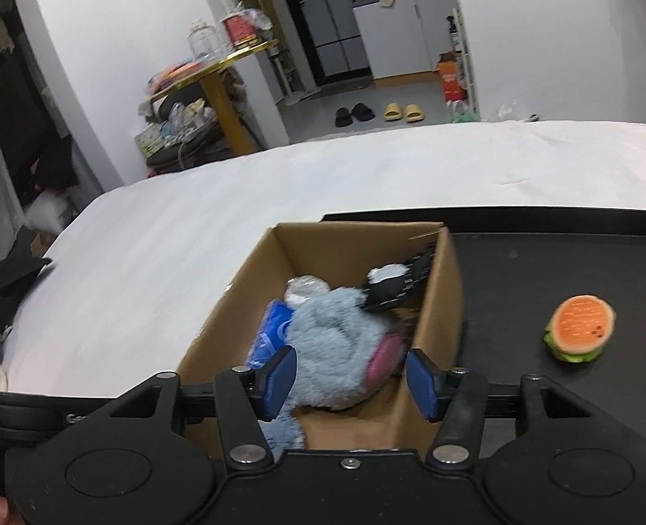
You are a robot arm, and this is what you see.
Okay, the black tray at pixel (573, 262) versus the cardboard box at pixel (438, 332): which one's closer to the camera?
cardboard box

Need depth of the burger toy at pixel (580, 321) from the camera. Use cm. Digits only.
20.1

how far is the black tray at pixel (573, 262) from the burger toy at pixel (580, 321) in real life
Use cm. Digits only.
9.4

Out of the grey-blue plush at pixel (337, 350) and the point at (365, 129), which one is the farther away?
point at (365, 129)

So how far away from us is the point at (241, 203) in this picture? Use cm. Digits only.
62.0

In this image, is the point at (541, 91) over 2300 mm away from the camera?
no

